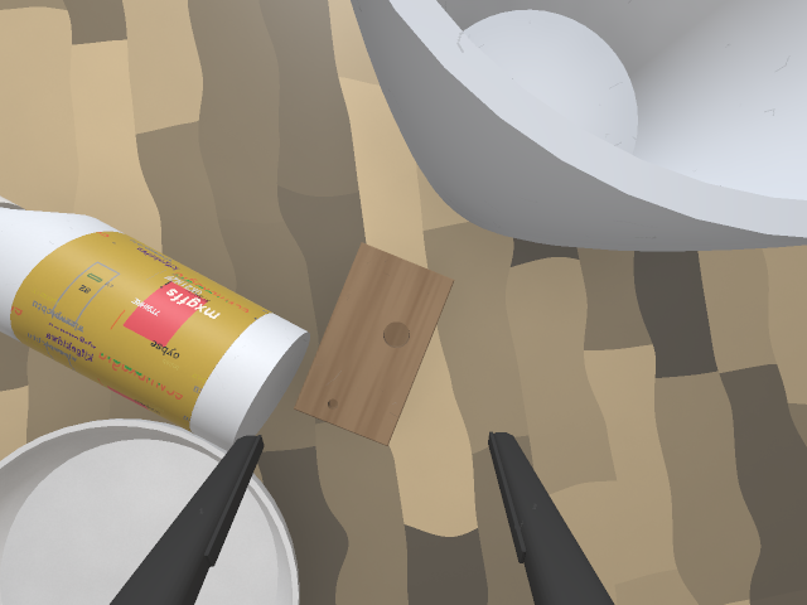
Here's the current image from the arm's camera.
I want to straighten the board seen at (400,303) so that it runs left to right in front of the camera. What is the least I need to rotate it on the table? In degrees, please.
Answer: 68°
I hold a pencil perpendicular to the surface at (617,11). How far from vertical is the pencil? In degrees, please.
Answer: 75°
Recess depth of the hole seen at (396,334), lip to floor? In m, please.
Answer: 0.007 m
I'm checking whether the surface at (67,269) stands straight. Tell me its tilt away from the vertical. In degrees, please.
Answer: 64°
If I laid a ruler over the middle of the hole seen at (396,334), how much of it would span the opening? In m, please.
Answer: 0.011 m
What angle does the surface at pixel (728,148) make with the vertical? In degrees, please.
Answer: 13°
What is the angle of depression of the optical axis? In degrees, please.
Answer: 89°
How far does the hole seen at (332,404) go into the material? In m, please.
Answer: 0.004 m
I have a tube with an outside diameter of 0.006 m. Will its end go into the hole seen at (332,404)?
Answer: no
